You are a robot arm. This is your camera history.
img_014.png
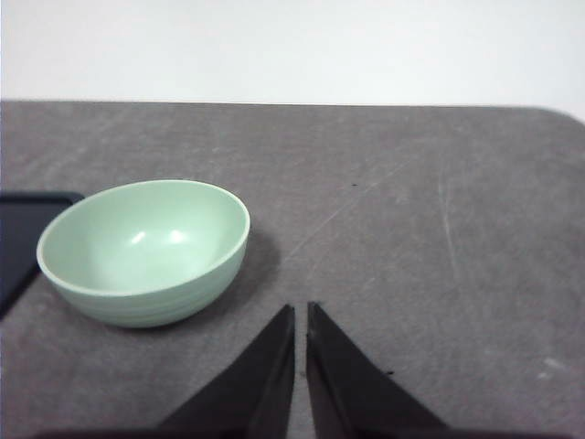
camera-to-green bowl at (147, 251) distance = 34.1 cm
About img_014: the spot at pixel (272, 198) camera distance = 43.0 cm
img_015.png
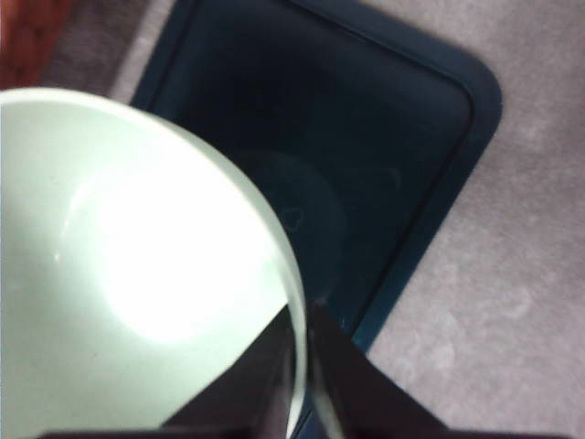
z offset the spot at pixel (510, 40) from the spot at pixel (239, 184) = 8.1 cm
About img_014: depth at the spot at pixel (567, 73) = 66.6 cm
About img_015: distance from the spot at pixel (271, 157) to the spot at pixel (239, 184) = 10.0 cm
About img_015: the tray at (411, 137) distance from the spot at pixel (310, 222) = 6.1 cm
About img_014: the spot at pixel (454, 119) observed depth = 64.2 cm
